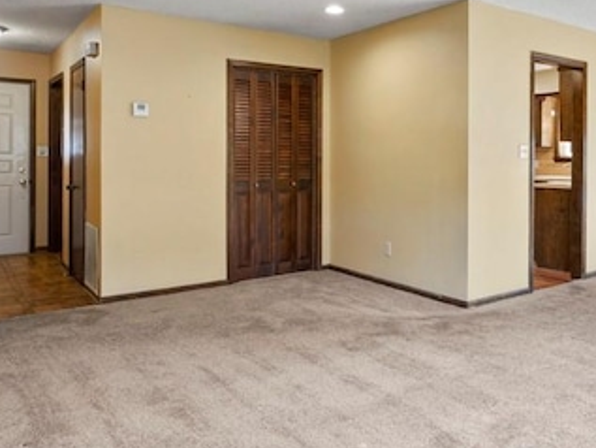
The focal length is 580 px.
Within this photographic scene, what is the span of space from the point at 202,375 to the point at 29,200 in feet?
17.0

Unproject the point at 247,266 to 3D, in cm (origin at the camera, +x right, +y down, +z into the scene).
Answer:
(-47, 40, 603)

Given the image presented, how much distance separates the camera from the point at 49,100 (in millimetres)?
7610

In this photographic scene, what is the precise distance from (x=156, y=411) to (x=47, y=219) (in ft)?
17.9

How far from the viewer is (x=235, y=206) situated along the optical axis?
590 cm

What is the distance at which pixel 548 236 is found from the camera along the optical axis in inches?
237

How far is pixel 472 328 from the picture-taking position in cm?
412

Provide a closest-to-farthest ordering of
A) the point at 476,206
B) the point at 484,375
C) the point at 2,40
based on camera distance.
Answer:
the point at 484,375, the point at 476,206, the point at 2,40

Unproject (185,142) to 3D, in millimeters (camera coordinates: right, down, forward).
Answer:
(-1003, -767, 5528)

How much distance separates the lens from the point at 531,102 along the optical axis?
16.2ft

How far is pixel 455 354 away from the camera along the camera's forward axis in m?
3.61

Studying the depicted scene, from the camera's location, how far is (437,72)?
15.7 feet

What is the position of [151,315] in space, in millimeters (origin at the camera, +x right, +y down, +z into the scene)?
(-1075, 665, 4796)

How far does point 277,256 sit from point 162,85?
2042 mm

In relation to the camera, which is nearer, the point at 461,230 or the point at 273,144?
the point at 461,230

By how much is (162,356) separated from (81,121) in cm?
294

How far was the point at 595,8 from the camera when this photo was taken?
4465mm

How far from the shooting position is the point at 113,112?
5142 mm

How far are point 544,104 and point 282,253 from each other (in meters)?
3.81

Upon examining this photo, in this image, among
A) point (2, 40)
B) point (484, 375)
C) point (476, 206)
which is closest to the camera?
point (484, 375)

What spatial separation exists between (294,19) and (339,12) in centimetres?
54

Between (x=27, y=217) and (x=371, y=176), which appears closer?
(x=371, y=176)
